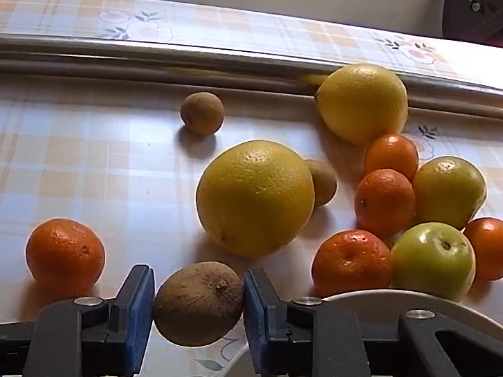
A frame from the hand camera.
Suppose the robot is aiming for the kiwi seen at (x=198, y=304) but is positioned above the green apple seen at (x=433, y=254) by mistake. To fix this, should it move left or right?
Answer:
Left.
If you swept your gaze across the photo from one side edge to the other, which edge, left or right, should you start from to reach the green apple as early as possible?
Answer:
Right.
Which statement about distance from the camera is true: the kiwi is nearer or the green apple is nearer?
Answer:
The kiwi is nearer.
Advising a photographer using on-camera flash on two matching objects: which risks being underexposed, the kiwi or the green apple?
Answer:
The green apple.
